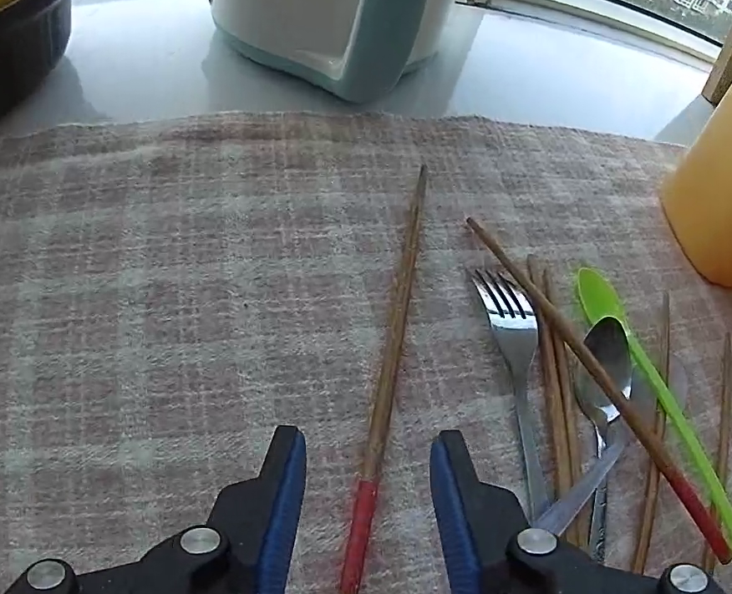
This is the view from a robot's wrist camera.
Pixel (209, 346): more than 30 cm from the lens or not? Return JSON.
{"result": false}
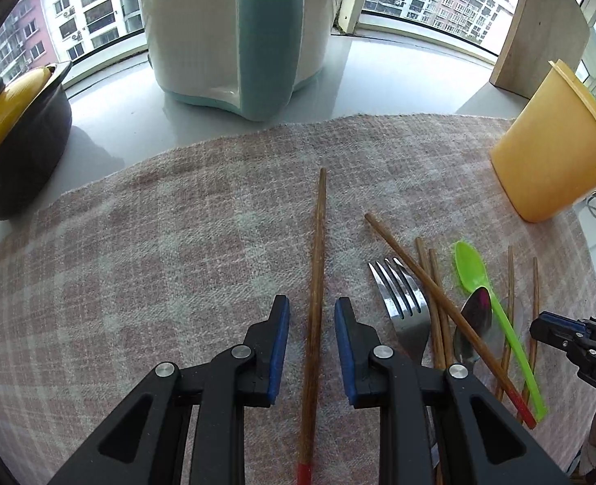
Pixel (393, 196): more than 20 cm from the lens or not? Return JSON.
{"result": false}
